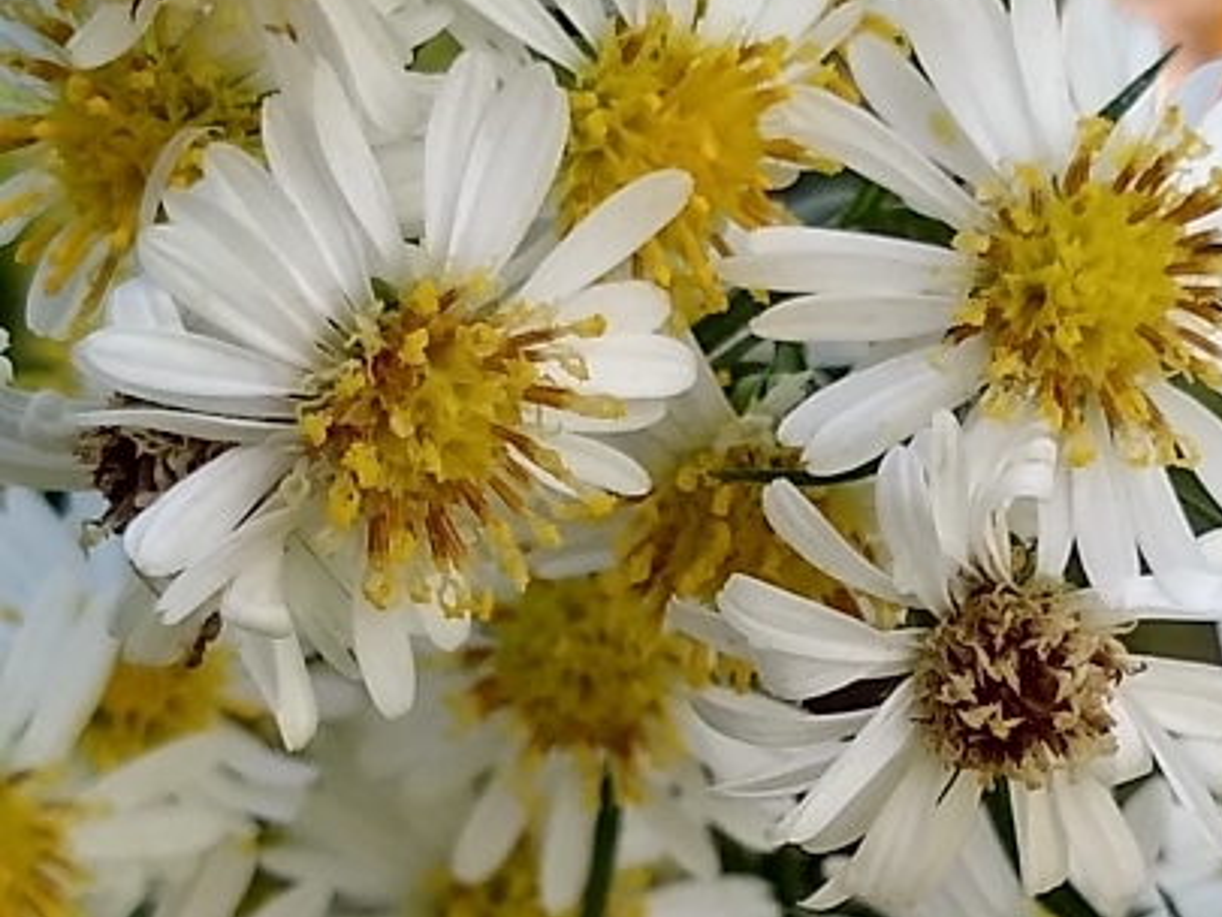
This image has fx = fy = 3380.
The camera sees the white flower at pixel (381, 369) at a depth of 75 millimetres.
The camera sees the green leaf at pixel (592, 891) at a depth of 88 millimetres.
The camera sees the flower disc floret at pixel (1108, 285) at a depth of 81 millimetres.
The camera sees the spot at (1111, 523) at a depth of 79 millimetres.
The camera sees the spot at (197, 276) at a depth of 72 millimetres.
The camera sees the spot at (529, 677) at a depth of 90 millimetres.
